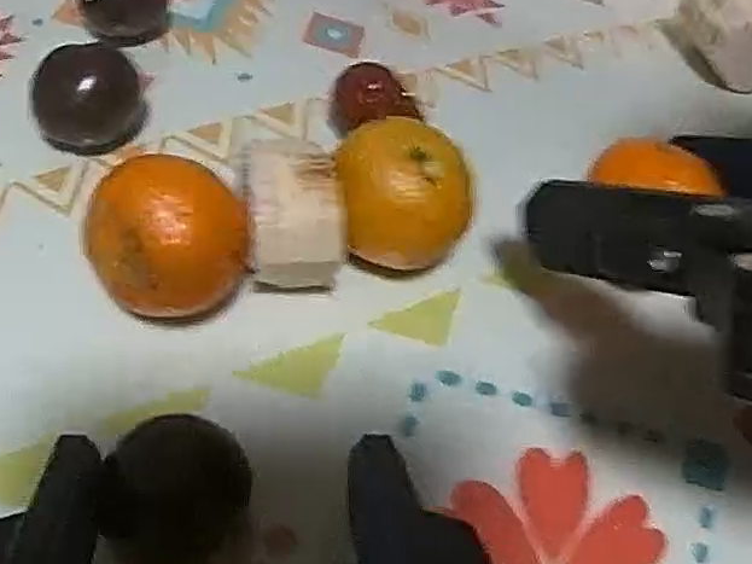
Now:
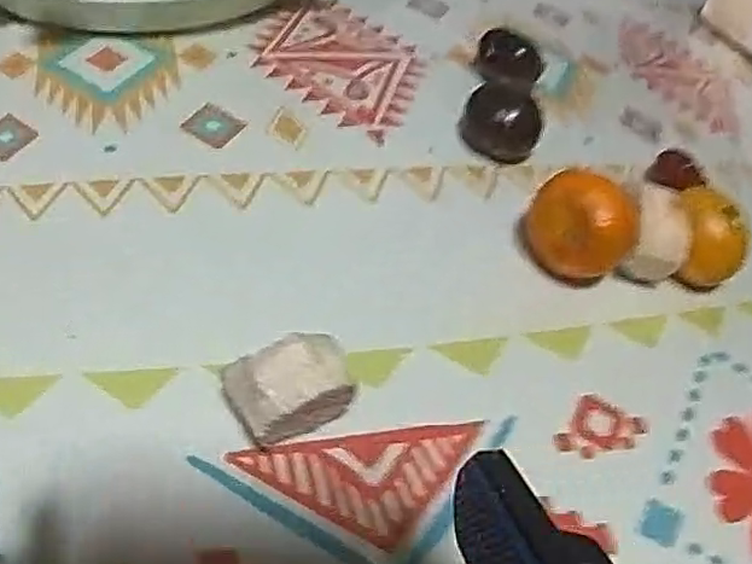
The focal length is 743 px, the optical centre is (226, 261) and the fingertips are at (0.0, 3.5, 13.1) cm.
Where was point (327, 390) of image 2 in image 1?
out of view
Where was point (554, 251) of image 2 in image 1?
[121, 291]
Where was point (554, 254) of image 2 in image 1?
[123, 294]
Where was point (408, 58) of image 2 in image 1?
out of view
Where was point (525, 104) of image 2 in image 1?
[107, 64]
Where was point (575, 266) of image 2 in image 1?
[156, 305]
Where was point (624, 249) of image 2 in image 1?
[231, 261]
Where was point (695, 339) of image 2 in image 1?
[401, 360]
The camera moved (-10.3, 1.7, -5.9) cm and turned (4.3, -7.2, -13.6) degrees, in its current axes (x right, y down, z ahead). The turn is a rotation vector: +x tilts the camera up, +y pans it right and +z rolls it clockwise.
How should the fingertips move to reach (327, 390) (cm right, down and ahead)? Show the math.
Match in image 1: out of view, so can't triangulate
Depth by eye ≈ 15.8 cm
Right of the camera = (x − centre x) × depth ÷ focal length = (327 − 226) × 15.8 ÷ 743 = 2.1 cm
Down from the camera = (y − centre y) × depth ÷ focal length = (390 − 261) × 15.8 ÷ 743 = 2.7 cm
From the fingertips = (right, down, depth) − fingertips = (2.1, 2.7, 15.8) − (0.0, 3.5, 13.1) = (2.1, -0.8, 2.7) cm
Between the fingers? no
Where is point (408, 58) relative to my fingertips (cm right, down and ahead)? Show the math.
Match in image 1: out of view, so can't triangulate
Depth by eye ≈ 29.6 cm
Right of the camera ≈ 7.6 cm
Down from the camera ≈ -8.5 cm
From the fingertips = (right, down, depth) − fingertips = (7.6, -8.5, 29.6) − (0.0, 3.5, 13.1) = (7.6, -12.0, 16.5) cm
Between the fingers? no
